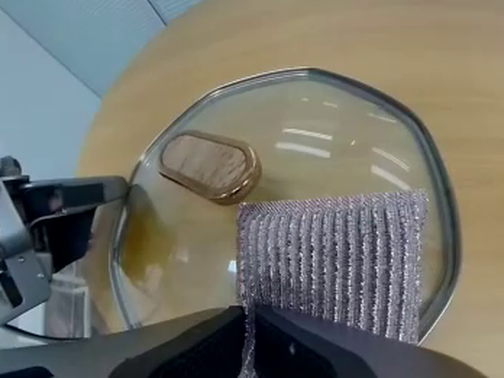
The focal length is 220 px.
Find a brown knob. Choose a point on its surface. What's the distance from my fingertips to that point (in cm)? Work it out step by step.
Where the fingertips would meet: at (233, 307), depth ≈ 10.7 cm
Brown knob: at (209, 164), depth ≈ 11.1 cm
Forward = object depth - fingertip depth = 11.1 - 10.7 = 0.4 cm
Right of the fingertips ≈ -1.3 cm
Down from the fingertips ≈ -7.4 cm
Distance = sqrt(forward^2 + right^2 + down^2) = sqrt(0.4^2 + (-1.3)^2 + (-7.4)^2) = 7.5 cm
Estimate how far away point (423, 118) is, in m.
0.143
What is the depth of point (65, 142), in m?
1.437
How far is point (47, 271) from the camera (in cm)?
15.0
